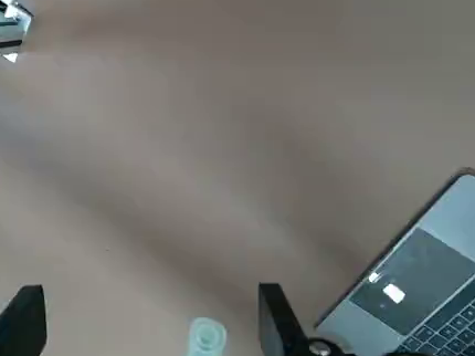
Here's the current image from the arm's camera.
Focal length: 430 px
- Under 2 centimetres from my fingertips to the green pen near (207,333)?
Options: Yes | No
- No
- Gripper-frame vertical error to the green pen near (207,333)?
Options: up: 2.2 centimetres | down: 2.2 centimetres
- down: 2.2 centimetres
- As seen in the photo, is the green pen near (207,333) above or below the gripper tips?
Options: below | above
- below
